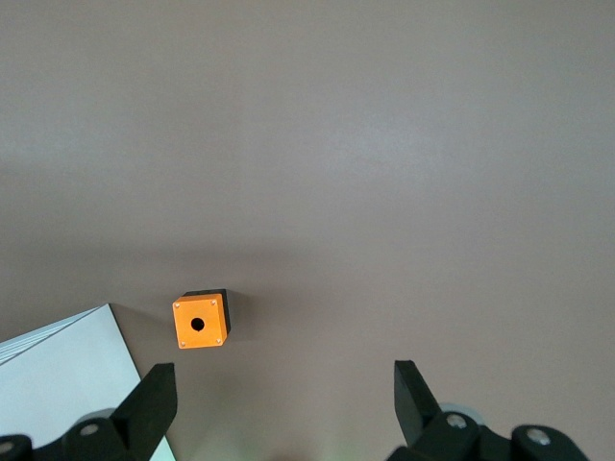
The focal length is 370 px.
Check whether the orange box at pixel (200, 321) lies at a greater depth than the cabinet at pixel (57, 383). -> Yes
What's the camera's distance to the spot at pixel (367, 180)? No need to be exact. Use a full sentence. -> The spot at pixel (367, 180) is at a depth of 24 in.
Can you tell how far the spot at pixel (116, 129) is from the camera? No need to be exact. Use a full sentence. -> In this image, the depth of the spot at pixel (116, 129) is roughly 24 in.
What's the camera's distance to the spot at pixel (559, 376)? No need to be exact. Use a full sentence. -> The range from the camera to the spot at pixel (559, 376) is 26 in.
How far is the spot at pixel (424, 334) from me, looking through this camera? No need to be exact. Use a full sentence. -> The z-distance from the camera to the spot at pixel (424, 334) is 25 in.
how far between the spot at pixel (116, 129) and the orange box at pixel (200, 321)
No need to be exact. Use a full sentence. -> From the spot at pixel (116, 129) to the orange box at pixel (200, 321) it is 14 in.
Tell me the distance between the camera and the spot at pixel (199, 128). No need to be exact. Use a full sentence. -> The z-distance from the camera to the spot at pixel (199, 128) is 24 in.
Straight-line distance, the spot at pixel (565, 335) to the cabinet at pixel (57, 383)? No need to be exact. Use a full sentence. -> The segment joining the spot at pixel (565, 335) and the cabinet at pixel (57, 383) has a length of 31 in.
